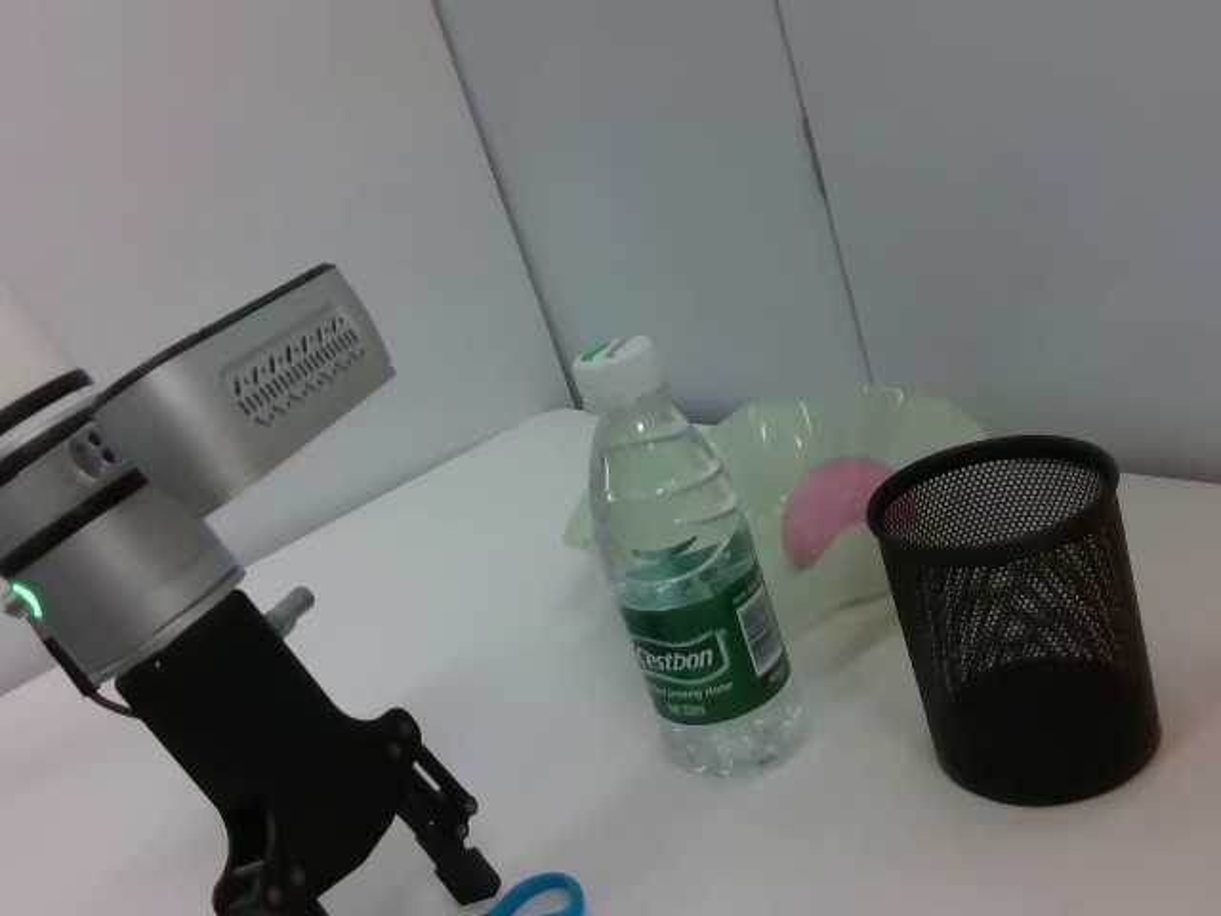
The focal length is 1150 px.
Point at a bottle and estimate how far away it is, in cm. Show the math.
Pixel: (687, 592)
Endpoints: (606, 344), (753, 768)
Size in the image = √((753 - 606)² + (768 - 344)²) = 449 px
Actual size ≈ 18.0 cm
Depth = focal length × actual size / size in the image = 1150 × 18.0 / 449 = 46.1 cm
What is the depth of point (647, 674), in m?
0.464
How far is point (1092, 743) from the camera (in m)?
0.388
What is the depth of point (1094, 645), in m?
0.378
